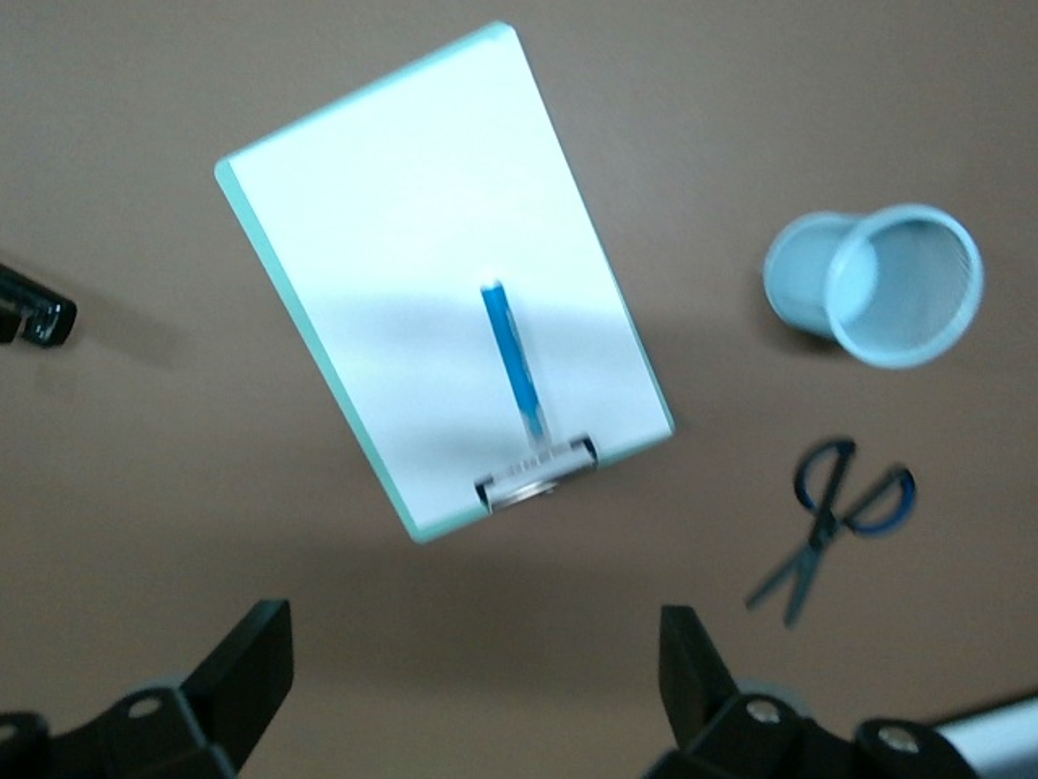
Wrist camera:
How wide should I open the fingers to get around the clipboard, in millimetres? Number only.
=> 221
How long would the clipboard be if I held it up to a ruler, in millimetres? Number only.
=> 312
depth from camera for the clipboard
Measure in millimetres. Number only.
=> 444
